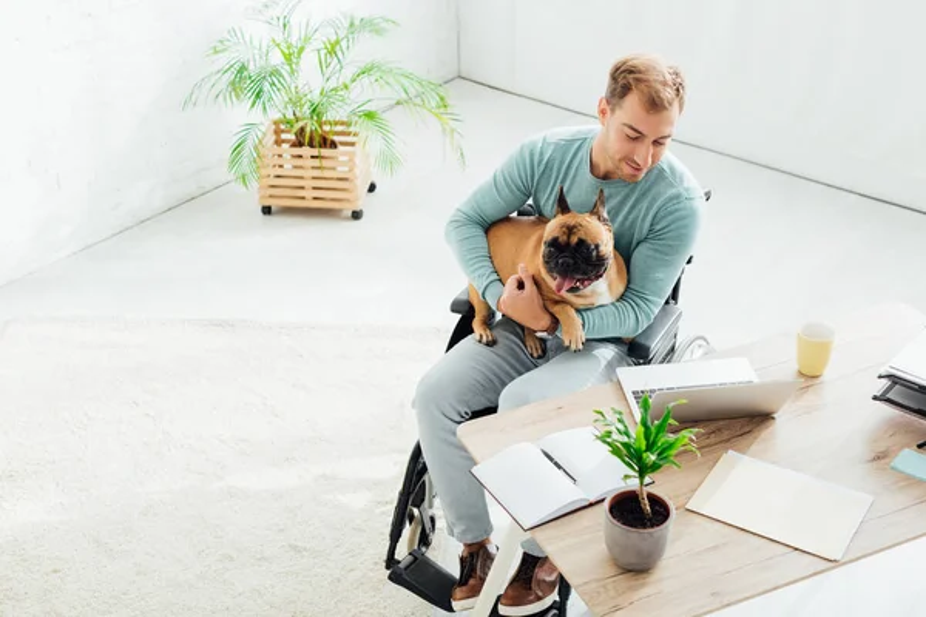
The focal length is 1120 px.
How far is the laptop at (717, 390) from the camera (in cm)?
193.9
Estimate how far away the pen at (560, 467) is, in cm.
183.3
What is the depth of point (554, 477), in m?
1.79
